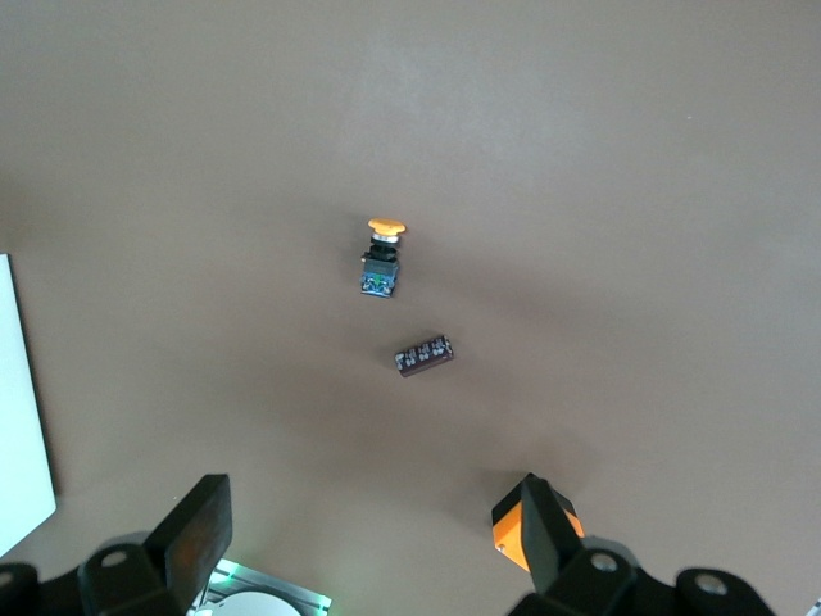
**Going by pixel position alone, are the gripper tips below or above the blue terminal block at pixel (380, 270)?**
below

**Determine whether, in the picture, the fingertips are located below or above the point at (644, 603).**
above

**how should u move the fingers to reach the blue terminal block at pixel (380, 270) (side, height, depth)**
left by 2.1 cm / up by 5.9 cm / forward by 37.5 cm

